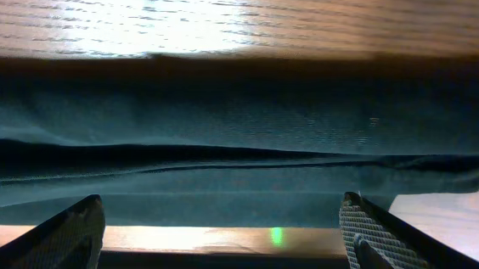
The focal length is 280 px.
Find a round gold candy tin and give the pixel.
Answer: I can't tell, because I don't see any round gold candy tin.
